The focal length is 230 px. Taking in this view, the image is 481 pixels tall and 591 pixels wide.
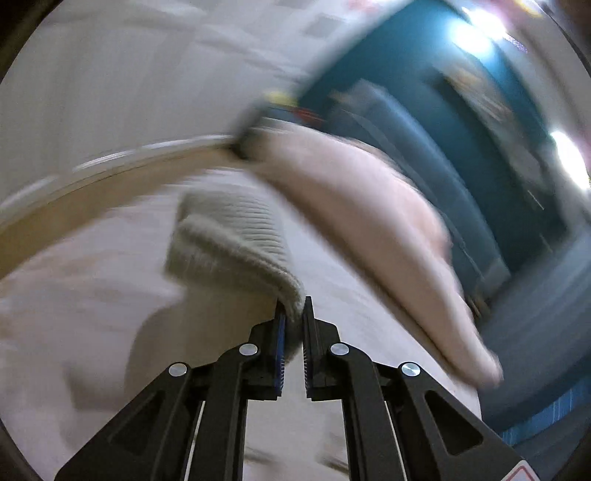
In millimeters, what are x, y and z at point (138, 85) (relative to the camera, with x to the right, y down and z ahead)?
(-574, -589, 518)

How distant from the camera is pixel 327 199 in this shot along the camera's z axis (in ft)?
2.14

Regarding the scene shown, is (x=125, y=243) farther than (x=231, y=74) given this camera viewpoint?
No

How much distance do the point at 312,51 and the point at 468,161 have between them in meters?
1.46

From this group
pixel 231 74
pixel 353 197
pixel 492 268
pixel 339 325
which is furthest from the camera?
pixel 492 268

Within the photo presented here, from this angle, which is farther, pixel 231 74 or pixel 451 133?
pixel 451 133

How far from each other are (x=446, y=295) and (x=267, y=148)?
2.577ft

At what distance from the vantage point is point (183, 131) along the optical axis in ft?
3.21

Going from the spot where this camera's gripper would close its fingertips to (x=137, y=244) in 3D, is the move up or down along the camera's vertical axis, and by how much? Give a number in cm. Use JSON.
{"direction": "up", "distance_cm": 4.0}

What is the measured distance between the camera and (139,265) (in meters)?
0.25

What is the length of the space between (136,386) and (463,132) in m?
2.18

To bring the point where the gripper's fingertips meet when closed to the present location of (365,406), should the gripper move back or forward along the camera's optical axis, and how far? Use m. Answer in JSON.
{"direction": "back", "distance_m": 0.082}

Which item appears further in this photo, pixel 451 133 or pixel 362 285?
pixel 451 133

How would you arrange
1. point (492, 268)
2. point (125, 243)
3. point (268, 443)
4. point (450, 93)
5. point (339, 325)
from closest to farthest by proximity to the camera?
point (268, 443), point (125, 243), point (339, 325), point (450, 93), point (492, 268)

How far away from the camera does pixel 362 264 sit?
0.70 metres

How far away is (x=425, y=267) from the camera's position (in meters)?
0.67

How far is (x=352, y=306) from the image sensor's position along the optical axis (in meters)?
0.55

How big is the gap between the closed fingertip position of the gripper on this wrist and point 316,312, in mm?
327

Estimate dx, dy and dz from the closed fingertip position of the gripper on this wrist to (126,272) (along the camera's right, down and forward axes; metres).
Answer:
(-0.212, -0.004, 0.097)

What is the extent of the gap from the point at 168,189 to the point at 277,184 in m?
0.35

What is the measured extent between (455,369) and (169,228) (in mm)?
1216

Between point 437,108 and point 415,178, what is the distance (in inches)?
26.52

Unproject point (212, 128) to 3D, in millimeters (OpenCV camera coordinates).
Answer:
(-502, -709, 1170)

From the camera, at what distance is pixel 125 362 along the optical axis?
166mm

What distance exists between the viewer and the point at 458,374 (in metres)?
0.78

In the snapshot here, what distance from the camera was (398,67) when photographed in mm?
1288

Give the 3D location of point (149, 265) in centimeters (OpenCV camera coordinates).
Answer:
(-19.4, 2.4, 25.8)
